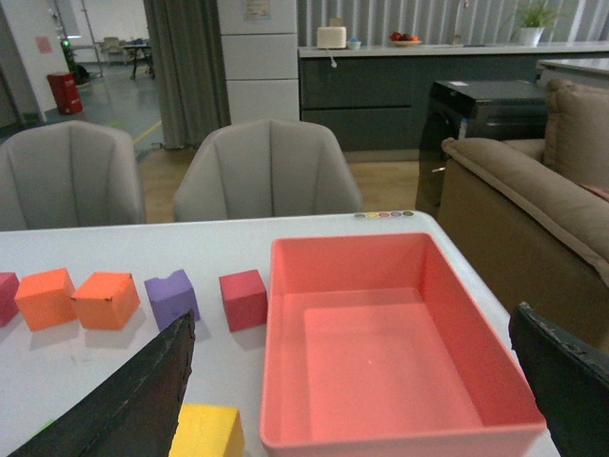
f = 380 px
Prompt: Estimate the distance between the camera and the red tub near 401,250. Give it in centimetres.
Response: 59.5 centimetres

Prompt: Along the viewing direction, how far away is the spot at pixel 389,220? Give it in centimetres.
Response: 85.0 centimetres

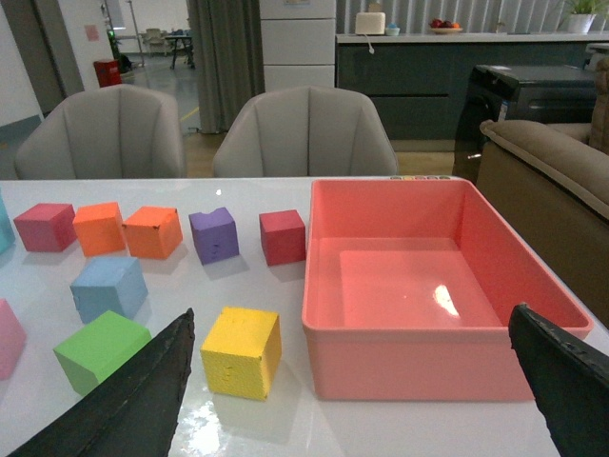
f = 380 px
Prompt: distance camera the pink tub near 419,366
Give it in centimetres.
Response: 33.8 centimetres

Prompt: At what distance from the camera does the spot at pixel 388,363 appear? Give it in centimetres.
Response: 33.6 centimetres

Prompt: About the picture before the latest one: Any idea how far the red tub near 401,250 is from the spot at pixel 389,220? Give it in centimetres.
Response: 26.4 centimetres

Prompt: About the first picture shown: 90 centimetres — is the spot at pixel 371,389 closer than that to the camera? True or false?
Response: true

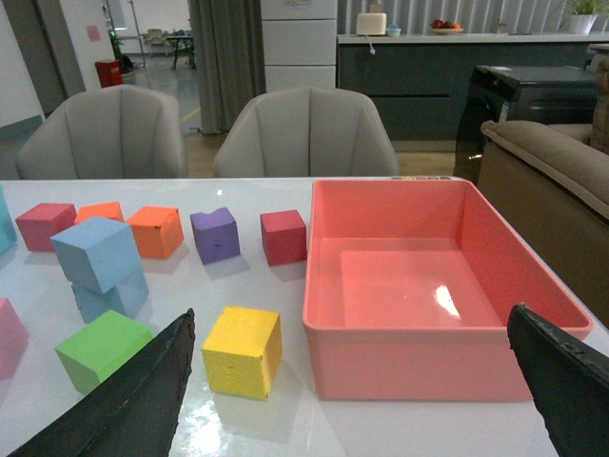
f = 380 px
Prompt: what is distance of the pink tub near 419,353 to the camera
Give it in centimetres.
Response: 32.9 centimetres

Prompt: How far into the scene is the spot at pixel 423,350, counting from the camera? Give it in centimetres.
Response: 32.6 centimetres

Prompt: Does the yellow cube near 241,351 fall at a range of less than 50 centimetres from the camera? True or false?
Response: true

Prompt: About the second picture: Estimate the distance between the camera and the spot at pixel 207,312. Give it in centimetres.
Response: 49.1 centimetres

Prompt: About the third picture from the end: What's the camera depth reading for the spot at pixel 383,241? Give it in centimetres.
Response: 58.6 centimetres

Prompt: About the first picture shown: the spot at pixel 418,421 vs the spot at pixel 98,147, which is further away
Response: the spot at pixel 98,147

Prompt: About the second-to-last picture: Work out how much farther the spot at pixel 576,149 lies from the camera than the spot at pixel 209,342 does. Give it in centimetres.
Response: 85.4 centimetres

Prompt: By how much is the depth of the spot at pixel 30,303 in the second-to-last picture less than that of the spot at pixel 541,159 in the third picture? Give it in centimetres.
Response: 77.6 centimetres

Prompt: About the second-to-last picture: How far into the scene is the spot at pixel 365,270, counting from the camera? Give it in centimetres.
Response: 55.9 centimetres

